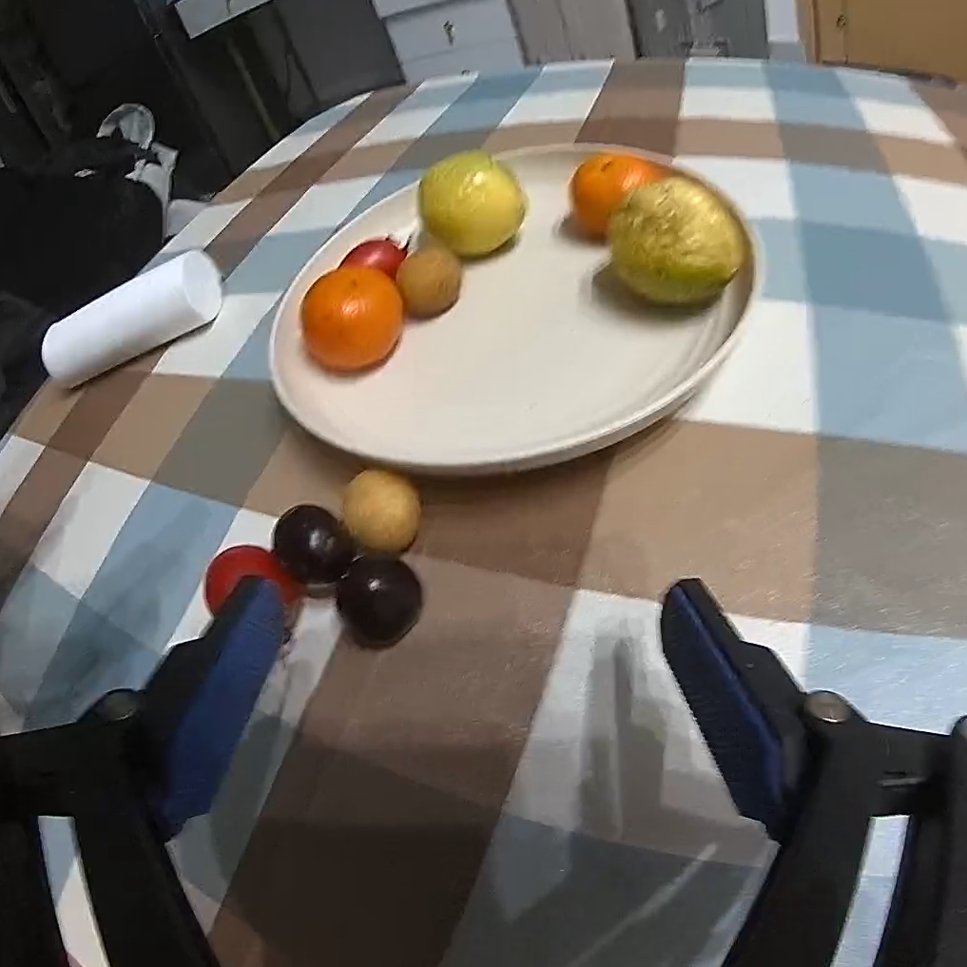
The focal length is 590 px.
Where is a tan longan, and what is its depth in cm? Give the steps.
Location: (383, 510)
Endpoints: (341, 503), (421, 518)
Apparent span = sqrt((421 - 341)**2 + (518 - 503)**2) = 81 px
Real span ~ 2.5 cm
Distance from the camera = focal length * real span / apparent span = 590 * 2.5 / 81 = 18.2 cm
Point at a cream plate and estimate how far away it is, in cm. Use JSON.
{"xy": [510, 372], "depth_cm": 21.5}
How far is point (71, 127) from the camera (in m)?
1.698
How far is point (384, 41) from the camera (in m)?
1.706
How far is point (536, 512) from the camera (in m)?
0.178
